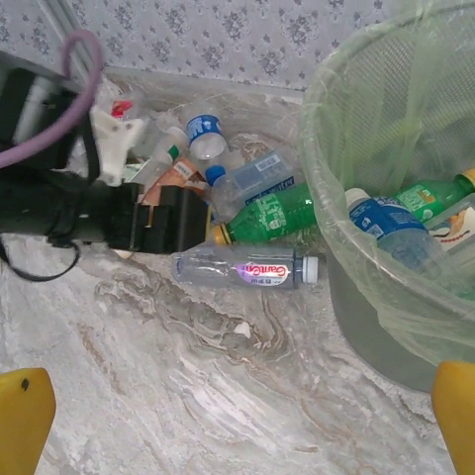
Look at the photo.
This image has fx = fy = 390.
[request] Which direction word would mislead someone about where the blue-labelled bottle seen at x=385, y=224 is relative to the purple label seen at x=247, y=270, left or right?
A: left B: right
[reply] A: left
[request] Is the part of the bin seen at x=385, y=327 lost if only the left half of the frame is kept?
A: yes B: no
[reply] A: yes
[request] After turning the printed photo 360 degrees, which side of the blue-labelled bottle seen at x=385, y=224 is the orange cap seen at x=221, y=235 on, right or left?
A: left B: right
[reply] A: left
[request] Suppose a half-photo thumbnail must include the part of the bin seen at x=385, y=327. Which half, left or right, should it show?
A: left B: right
[reply] B: right
